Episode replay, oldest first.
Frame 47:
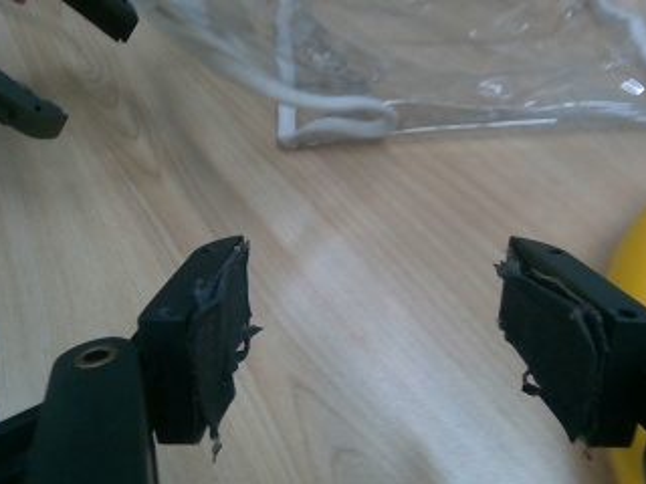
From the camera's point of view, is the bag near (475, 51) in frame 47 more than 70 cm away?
no

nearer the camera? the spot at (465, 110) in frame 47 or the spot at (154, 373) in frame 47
the spot at (154, 373) in frame 47

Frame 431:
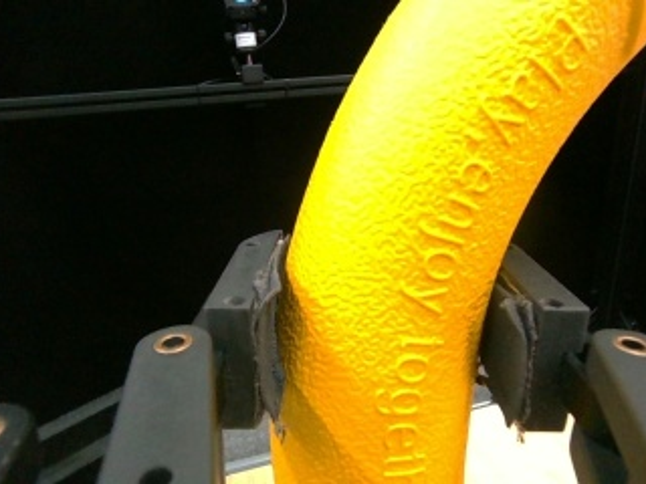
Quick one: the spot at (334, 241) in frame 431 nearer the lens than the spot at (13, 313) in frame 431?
yes

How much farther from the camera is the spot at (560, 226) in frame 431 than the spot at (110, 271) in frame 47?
99.5 cm

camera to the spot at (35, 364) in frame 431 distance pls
104.1 cm

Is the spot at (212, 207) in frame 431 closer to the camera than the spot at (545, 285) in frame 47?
no

